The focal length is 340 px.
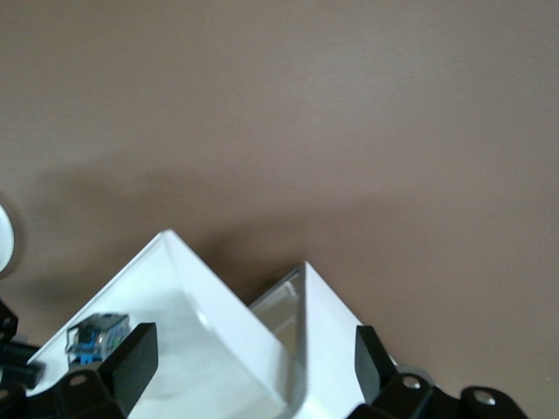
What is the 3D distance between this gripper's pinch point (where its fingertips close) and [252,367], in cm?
7.5

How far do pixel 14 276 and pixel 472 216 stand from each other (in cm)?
66.7

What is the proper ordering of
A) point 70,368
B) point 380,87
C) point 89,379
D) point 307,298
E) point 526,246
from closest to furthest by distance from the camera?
point 89,379 < point 70,368 < point 307,298 < point 380,87 < point 526,246

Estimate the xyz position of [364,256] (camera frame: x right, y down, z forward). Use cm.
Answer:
(11.4, 6.3, 46.6)

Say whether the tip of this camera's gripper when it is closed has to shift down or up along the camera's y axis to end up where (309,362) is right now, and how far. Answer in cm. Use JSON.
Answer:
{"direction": "down", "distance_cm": 4.9}

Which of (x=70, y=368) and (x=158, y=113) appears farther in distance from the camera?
(x=158, y=113)

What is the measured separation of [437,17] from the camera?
40.4 cm

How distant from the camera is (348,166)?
445 millimetres

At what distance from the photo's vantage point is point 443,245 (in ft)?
1.50

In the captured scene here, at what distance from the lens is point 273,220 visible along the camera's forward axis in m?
0.47

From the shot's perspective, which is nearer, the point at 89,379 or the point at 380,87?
the point at 89,379

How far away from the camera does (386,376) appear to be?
11.3 cm

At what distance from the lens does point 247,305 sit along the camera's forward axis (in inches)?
19.35

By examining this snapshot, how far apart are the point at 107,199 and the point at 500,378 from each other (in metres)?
0.62

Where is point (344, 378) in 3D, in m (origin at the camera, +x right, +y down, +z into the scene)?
(0.052, 0.138, 0.276)

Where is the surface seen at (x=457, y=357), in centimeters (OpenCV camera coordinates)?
(25.6, 21.4, 48.8)

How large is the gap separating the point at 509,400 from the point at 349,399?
18.2 centimetres

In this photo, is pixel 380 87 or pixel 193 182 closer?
pixel 380 87

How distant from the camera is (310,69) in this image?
0.42 meters

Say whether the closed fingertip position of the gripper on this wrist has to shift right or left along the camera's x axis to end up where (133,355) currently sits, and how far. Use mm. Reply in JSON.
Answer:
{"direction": "left", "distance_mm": 45}

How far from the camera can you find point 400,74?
0.42 metres

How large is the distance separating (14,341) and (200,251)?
8.75 inches

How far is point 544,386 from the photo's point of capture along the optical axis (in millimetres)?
489

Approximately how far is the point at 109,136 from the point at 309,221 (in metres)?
0.30

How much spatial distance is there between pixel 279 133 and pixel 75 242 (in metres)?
0.34

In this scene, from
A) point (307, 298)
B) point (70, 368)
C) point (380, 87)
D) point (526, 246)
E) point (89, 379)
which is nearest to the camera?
point (89, 379)

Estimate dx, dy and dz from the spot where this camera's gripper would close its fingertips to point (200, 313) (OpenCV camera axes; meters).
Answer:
(-0.045, 0.011, 0.069)
